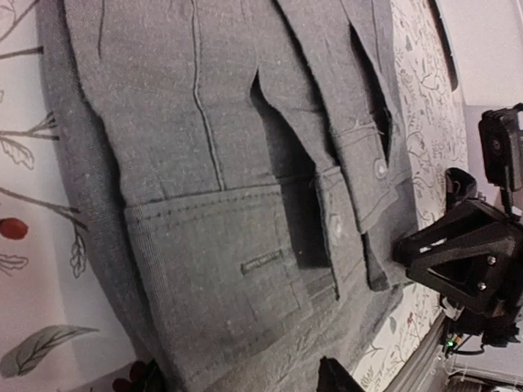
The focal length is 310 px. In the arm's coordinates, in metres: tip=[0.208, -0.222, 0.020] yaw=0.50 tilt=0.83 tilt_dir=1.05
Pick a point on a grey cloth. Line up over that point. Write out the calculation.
Grey cloth: pixel (233, 155)
Spot straight below the gripper: (230, 366)
Offset right in the image ~ 0.003 m
Offset up in the image ~ 0.070 m
Image right, in the arm's axes = (cos(yaw), sin(yaw)) = (cos(0.50), sin(0.50)) = (0.878, 0.479)
Image up, in the arm's axes = (-sin(yaw), cos(yaw)) = (-0.479, 0.878)
Move = offset right * image right + offset up * image up = 0.003 * (0.878, 0.479) + 0.070 * (-0.479, 0.878) = (-0.031, 0.063) m
New position = tip + move = (0.208, -0.222) + (-0.031, 0.063) = (0.177, -0.159) m
Length of the move = sqrt((-0.031)**2 + 0.063**2) = 0.070 m
Lined up to begin with (within 0.02 m)? 0.070 >= 0.02, so no
